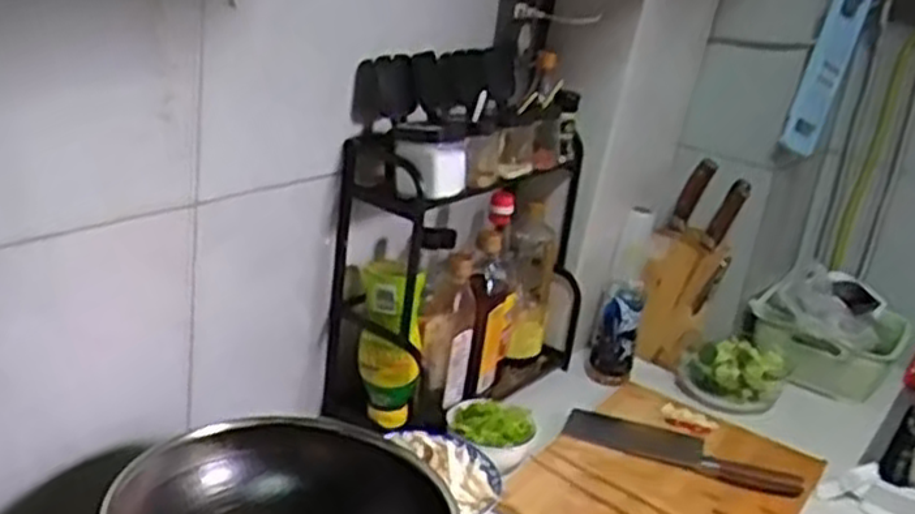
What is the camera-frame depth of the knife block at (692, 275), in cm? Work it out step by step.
Edges: (715, 162), (640, 358)
True size across the line of sight: about 31.7 cm
Apparent size = sqrt((715 - 640)^2 + (358 - 162)^2) = 210 px
Focal length: about 920 px
Distance = focal length * true size / apparent size = 920 * 31.7 / 210 = 138.9 cm
